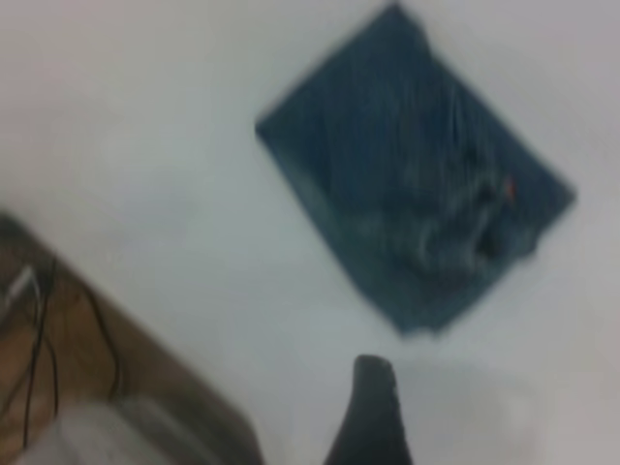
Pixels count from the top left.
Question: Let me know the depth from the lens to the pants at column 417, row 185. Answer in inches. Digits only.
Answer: 21

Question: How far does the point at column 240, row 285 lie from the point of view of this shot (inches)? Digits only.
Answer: 21

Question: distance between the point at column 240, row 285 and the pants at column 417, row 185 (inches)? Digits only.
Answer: 7

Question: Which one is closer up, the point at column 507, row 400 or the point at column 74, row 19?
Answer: point at column 507, row 400

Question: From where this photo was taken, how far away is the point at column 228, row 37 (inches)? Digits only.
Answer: 23

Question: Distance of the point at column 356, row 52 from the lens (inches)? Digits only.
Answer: 22

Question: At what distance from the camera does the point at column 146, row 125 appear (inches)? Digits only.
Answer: 23

